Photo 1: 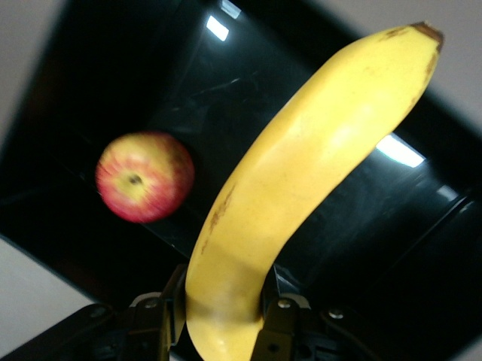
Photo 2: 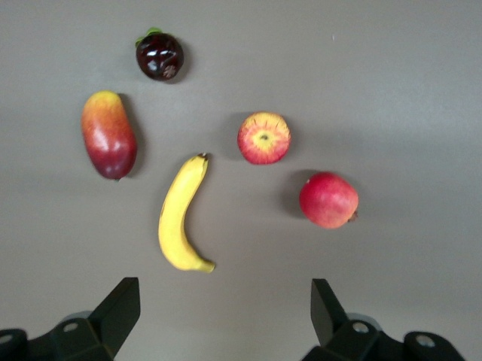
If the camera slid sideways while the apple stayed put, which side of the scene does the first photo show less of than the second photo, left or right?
Left
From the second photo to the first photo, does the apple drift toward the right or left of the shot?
Left
